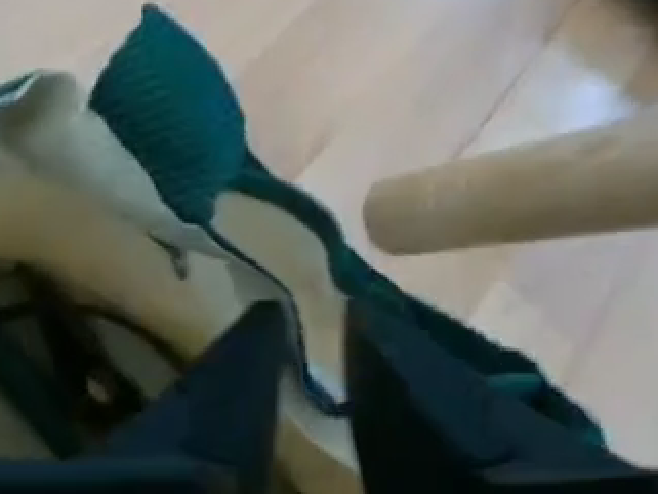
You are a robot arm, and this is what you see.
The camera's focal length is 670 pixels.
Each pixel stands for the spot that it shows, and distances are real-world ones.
The direct distance between the spot at pixel [72, 35] and the spot at pixel [540, 134] works out to 21.7 cm.
The image puts the spot at pixel [609, 337] at a depth of 31.3 cm.
From the viewpoint of this photo, the spot at pixel [72, 35] is 24.7 cm away.
The segment joining the spot at pixel [384, 482] and the spot at pixel [609, 337] has a length of 25.6 cm.
The depth at the spot at pixel [46, 17] is 24.5 cm.
The direct distance between the spot at pixel [546, 306] and the spot at pixel [46, 17] works out to 24.2 cm.
